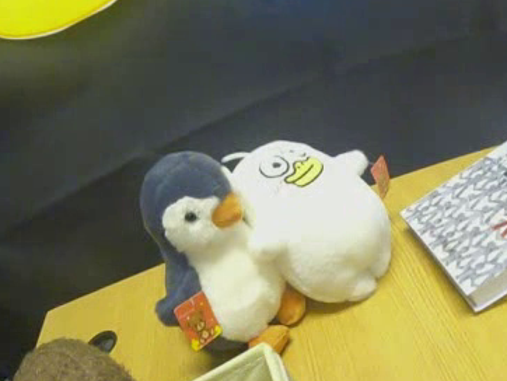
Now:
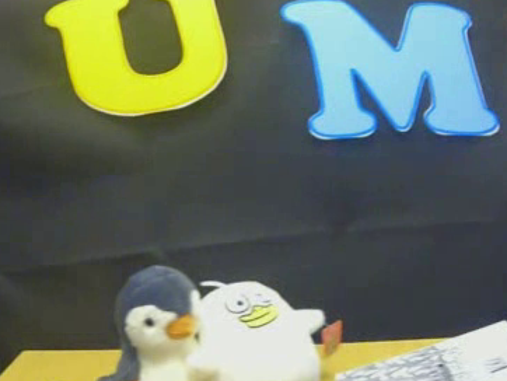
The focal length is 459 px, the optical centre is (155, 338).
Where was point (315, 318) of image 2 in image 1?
[357, 159]
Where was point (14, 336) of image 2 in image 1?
[32, 301]
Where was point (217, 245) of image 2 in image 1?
[208, 126]
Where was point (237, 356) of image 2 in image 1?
[297, 223]
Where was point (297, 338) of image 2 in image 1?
[350, 184]
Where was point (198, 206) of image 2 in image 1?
[167, 97]
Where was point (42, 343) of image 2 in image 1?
[65, 296]
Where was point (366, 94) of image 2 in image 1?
out of view
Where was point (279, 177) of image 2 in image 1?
[239, 43]
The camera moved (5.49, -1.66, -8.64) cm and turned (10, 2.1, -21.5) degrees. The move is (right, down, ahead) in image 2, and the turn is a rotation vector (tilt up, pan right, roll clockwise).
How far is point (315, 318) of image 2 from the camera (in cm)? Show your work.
Same point in image 1: (357, 159)
Lens distortion: too large to triangulate
Estimated depth ≈ 55.4 cm
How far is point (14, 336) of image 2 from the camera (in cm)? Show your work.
Same point in image 1: (32, 301)
Lens distortion: too large to triangulate
Estimated depth ≈ 98.0 cm
